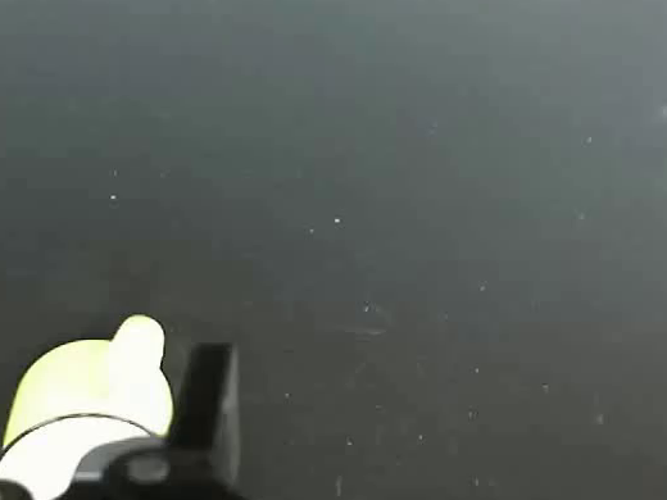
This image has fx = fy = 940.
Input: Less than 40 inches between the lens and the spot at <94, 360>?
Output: yes
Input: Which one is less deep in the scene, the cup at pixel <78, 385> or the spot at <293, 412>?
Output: the cup at pixel <78, 385>
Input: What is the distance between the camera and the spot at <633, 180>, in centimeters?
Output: approximately 54.7 centimeters
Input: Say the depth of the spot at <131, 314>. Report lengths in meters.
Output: approximately 0.521 meters
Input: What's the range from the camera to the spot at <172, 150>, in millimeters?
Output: approximately 487 millimeters
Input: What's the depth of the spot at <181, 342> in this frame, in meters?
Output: approximately 0.534 meters
